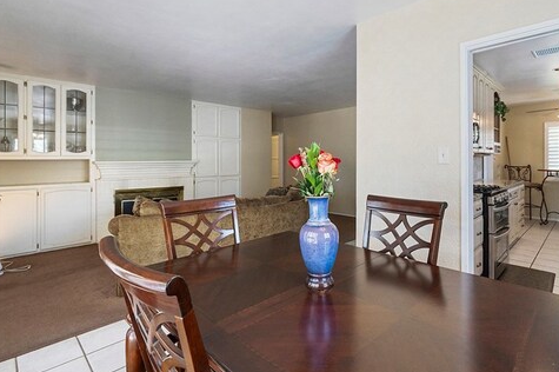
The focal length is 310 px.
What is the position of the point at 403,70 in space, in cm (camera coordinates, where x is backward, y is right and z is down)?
(-229, 98, -92)

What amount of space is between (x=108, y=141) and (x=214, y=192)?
2.15 m

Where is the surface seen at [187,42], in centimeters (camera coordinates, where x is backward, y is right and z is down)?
(-312, -92, -146)

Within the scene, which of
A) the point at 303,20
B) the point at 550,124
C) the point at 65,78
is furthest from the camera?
the point at 550,124

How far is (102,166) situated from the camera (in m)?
5.11

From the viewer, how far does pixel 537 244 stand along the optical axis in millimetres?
4245

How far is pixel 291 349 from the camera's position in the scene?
849mm

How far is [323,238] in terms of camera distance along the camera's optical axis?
1.16 metres

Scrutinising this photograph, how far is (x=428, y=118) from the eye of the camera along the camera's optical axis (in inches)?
85.6

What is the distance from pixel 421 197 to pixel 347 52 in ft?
6.16

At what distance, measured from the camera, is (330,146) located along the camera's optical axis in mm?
7185

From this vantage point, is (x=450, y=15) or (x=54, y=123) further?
(x=54, y=123)

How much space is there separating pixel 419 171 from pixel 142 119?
487 cm

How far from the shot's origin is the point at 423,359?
0.77 m

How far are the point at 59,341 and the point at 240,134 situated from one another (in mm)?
5074

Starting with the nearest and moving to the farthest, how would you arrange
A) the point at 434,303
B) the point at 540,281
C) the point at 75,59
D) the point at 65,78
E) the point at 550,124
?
the point at 434,303, the point at 540,281, the point at 75,59, the point at 65,78, the point at 550,124

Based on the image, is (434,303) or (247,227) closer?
(434,303)

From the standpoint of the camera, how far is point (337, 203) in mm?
7236

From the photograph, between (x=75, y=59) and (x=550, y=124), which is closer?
(x=75, y=59)

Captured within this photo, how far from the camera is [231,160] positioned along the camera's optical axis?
677cm

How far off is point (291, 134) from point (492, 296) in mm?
7374

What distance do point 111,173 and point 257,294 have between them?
4821 millimetres

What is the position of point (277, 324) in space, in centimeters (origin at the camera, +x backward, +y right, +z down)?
(-97, 0, 41)
